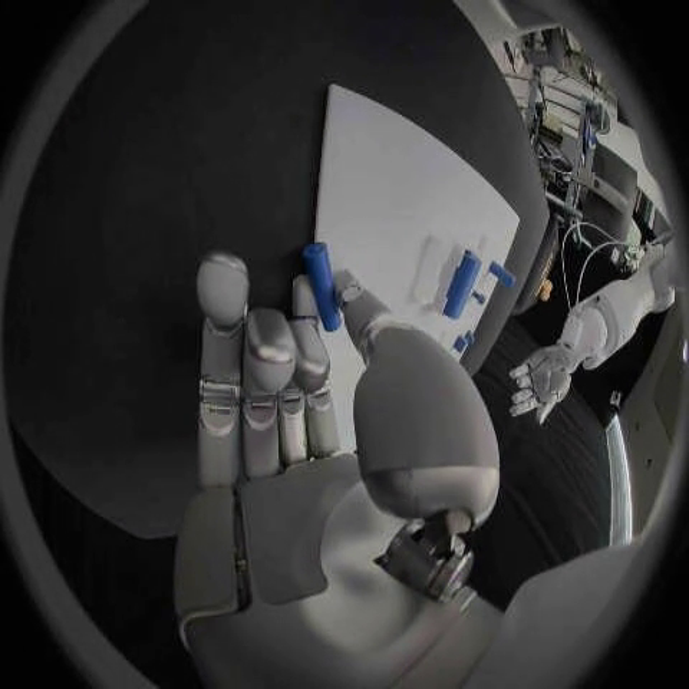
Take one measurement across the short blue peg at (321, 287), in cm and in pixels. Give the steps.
Actual size ≈ 5.8 cm
Edge pixels: (312, 243), (331, 331)
Size in the image = sqrt((331 - 312)^2 + (331 - 243)^2) = 90 px
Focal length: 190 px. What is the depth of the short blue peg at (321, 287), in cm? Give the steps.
Depth = focal length * actual size / size in the image = 190 * 5.8 / 90 = 12.2 cm
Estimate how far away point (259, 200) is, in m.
0.088
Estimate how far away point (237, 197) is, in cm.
8.2
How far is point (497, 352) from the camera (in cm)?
144.6
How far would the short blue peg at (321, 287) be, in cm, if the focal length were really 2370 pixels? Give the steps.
Depth = focal length * actual size / size in the image = 2370 * 5.8 / 90 = 152.7 cm
